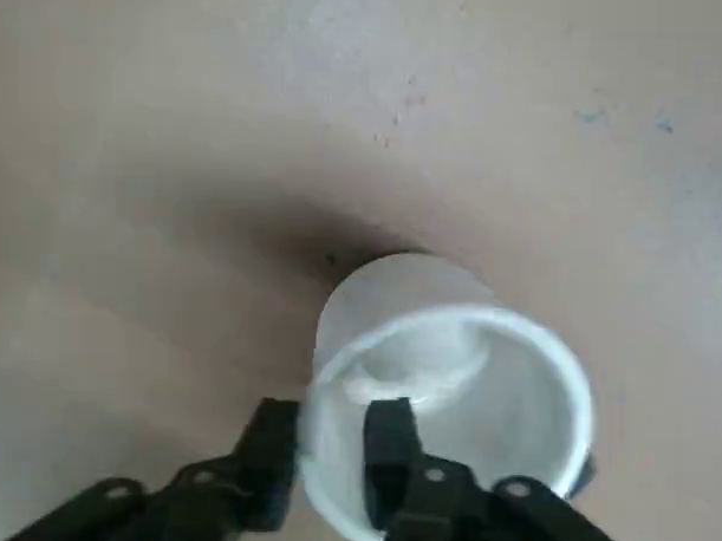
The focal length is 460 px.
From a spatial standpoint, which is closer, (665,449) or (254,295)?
(254,295)

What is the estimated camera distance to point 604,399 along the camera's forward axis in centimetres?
24.2

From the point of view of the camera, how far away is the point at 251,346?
0.228 meters

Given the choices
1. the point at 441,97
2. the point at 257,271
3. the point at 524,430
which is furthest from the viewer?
the point at 257,271

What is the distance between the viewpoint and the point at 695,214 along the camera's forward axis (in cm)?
21.4

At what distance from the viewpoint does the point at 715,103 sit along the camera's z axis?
0.200m

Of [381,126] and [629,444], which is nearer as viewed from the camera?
[381,126]

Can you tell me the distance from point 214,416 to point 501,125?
20.1 cm

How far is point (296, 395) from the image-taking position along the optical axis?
0.775 ft

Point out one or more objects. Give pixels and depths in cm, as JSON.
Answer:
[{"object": "white cup", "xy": [456, 378], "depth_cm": 21.0}]

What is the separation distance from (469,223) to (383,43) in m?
0.087

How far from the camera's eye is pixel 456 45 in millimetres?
191

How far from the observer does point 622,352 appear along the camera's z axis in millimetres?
234

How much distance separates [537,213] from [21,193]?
0.765 feet

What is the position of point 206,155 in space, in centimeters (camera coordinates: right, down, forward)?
(-6.8, -5.1, 20.1)

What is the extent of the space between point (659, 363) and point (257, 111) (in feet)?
0.775

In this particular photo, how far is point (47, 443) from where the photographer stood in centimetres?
24.1

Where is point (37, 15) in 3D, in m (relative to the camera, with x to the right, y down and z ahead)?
(-0.129, -0.102, 0.184)
